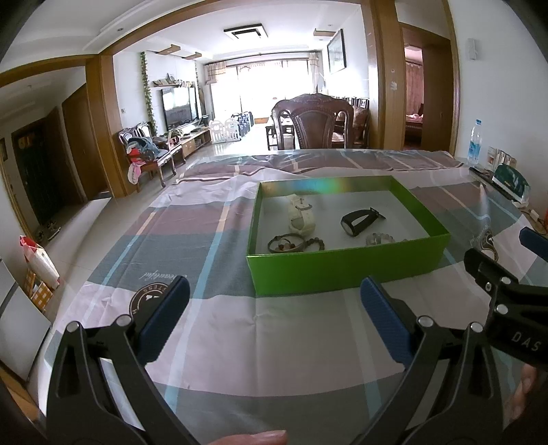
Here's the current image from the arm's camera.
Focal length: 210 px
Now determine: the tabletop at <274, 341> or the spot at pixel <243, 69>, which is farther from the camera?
Farther: the spot at pixel <243, 69>
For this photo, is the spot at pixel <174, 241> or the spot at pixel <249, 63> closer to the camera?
That would be the spot at pixel <174, 241>.
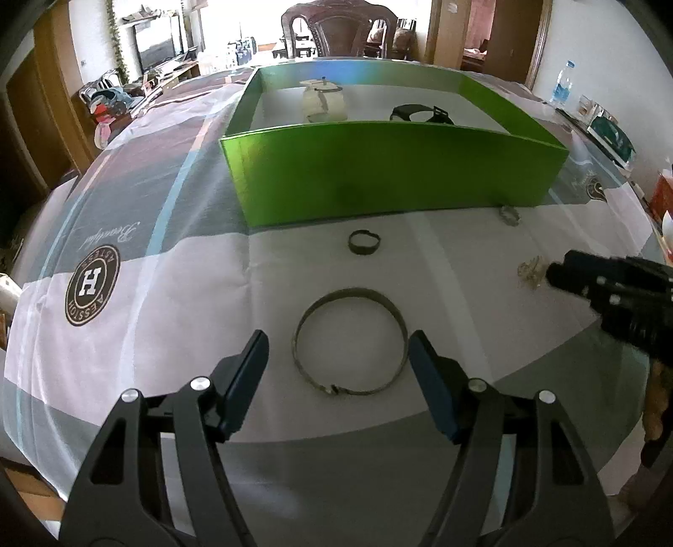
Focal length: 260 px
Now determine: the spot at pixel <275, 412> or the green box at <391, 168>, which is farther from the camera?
Farther: the green box at <391, 168>
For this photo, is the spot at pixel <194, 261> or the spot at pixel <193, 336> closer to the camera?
That would be the spot at pixel <193, 336>.
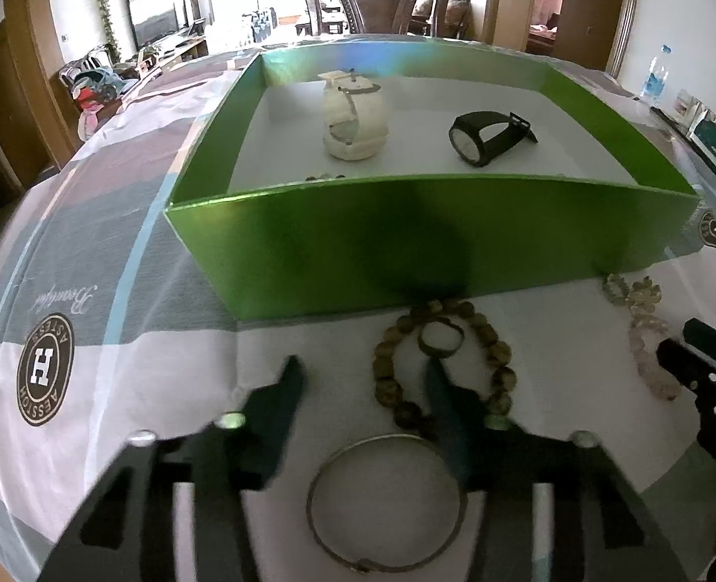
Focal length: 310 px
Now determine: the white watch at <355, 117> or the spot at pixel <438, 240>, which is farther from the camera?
Farther: the white watch at <355, 117>
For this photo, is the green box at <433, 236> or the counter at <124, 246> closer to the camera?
That would be the green box.
